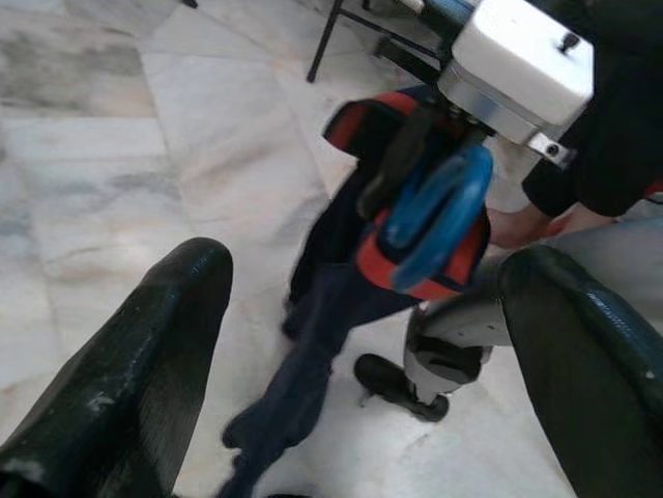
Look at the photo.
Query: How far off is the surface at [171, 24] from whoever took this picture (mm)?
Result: 1103 mm
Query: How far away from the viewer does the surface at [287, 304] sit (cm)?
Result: 82.4 cm
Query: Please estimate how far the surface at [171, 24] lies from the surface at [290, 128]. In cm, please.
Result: 45.2 cm
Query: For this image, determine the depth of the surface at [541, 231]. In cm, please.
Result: 98.7 cm
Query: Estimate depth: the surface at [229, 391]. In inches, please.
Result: 28.6 in
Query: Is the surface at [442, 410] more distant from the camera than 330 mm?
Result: yes
